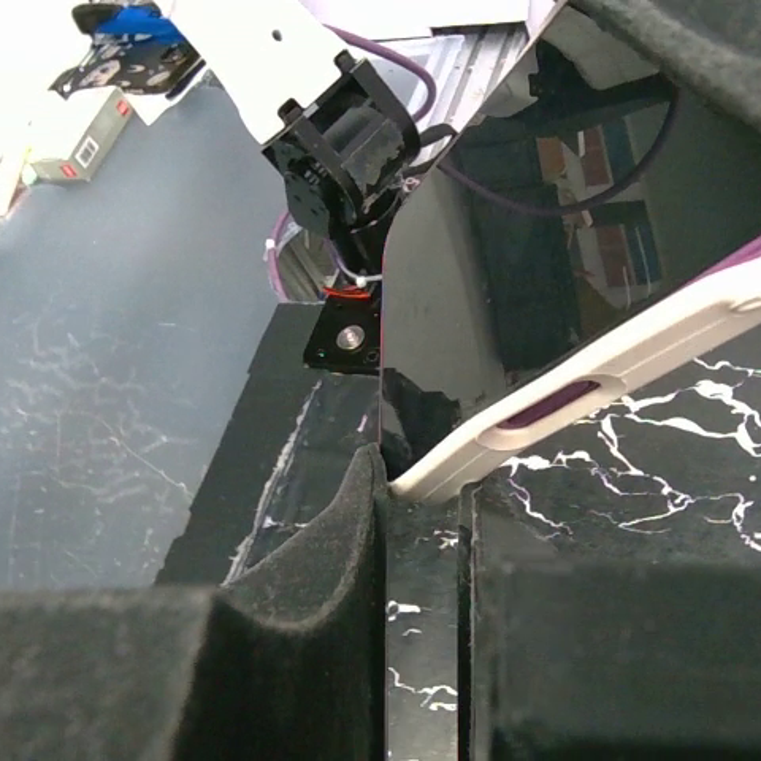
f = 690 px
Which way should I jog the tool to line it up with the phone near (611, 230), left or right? right
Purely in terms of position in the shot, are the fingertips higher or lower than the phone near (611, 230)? lower
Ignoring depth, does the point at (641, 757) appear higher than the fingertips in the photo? no
